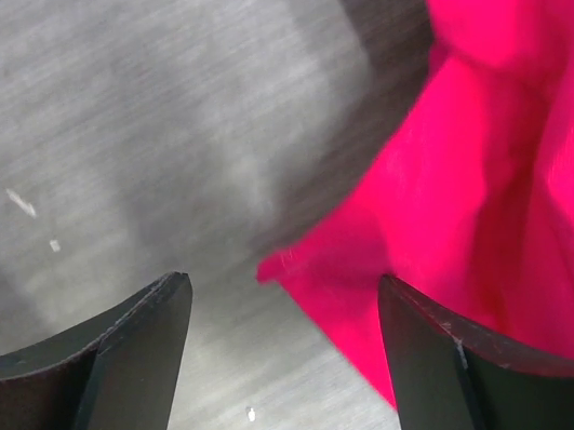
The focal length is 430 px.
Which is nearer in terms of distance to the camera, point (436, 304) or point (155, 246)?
point (436, 304)

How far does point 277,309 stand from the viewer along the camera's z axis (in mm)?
166

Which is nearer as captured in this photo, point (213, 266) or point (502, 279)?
point (502, 279)

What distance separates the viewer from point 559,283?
0.367ft

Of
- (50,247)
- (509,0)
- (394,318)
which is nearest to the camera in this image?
(509,0)

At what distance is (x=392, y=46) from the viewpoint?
0.511 feet

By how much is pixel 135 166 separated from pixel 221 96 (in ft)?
0.128

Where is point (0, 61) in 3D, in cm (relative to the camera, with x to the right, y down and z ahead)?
(-9.3, -5.0, 14.0)

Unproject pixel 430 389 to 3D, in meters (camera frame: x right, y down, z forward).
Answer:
(0.033, 0.040, 0.095)

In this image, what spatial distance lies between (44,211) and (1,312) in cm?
4.1

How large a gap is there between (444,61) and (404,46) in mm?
36

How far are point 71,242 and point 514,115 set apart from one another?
150mm

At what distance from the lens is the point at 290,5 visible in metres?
0.149

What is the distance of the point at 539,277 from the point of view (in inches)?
4.64

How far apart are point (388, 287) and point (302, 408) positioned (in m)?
0.075

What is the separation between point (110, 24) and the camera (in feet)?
0.467

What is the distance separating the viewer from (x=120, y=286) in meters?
0.157

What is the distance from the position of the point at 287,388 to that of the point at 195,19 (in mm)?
144

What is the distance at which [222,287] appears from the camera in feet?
0.531

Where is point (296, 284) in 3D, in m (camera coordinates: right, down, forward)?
(0.004, 0.026, 0.158)

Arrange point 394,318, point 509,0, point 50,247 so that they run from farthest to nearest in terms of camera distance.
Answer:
1. point 50,247
2. point 394,318
3. point 509,0

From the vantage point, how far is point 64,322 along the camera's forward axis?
156 millimetres
